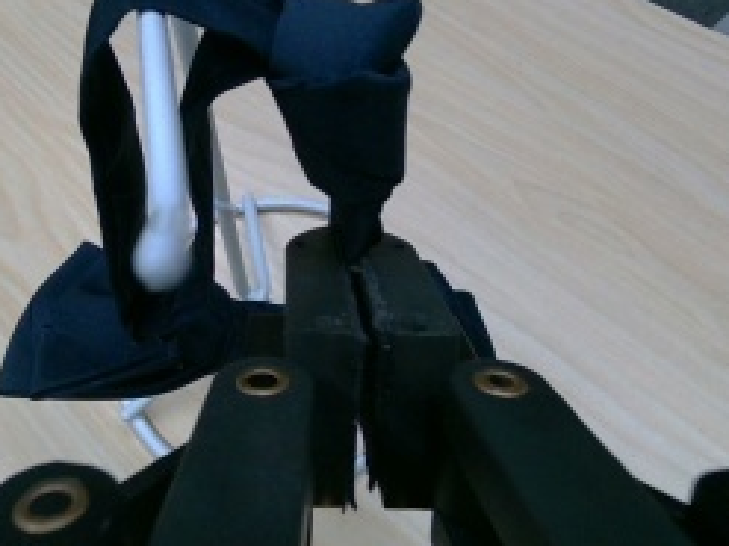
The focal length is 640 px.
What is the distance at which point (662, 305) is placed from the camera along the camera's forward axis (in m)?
0.290

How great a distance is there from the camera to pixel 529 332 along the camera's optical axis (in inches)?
11.06

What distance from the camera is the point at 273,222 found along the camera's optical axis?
11.93 inches

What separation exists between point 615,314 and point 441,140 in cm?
11.8

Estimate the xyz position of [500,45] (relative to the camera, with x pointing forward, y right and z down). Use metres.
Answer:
(0.371, 0.076, -0.130)

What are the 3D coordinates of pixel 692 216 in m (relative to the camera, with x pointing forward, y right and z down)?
(0.314, 0.150, -0.027)

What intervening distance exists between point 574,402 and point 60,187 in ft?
0.846

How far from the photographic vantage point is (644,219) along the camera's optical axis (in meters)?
0.313

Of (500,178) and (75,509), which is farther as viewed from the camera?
(500,178)

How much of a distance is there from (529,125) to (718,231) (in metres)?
0.099

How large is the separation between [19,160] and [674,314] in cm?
32.2

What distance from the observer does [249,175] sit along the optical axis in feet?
1.039

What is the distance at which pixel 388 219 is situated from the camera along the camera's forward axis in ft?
1.007

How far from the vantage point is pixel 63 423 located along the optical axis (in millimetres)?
250

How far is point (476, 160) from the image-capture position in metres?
0.327

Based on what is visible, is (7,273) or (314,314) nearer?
(314,314)

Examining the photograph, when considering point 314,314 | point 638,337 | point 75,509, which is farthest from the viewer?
point 638,337

